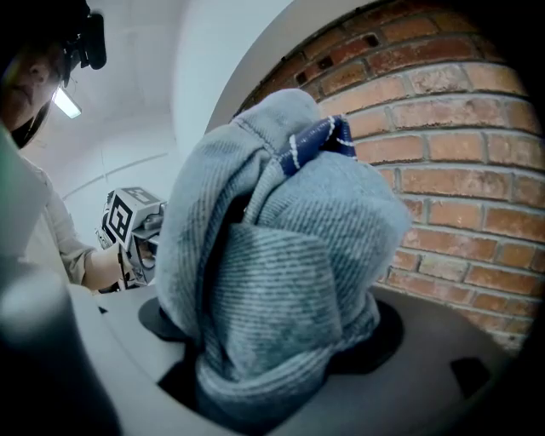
Which of these is closer to the viewer: point (344, 298) or point (155, 167)?
Answer: point (344, 298)
Between point (215, 120) and point (178, 152), how far is it?
Answer: approximately 2.22 m
Which one is more distant from the lens: point (178, 152) or point (257, 125)?
Answer: point (178, 152)
How far away does point (155, 168) sit from the point where this was shot?
Answer: approximately 1.72 m
what's the real distance point (171, 169) to point (257, 125)
Answer: approximately 2.63 m
Point (171, 169) — depth?
Answer: approximately 1.90 m
please estimate depth for point (215, 120)
Answer: approximately 0.43 m
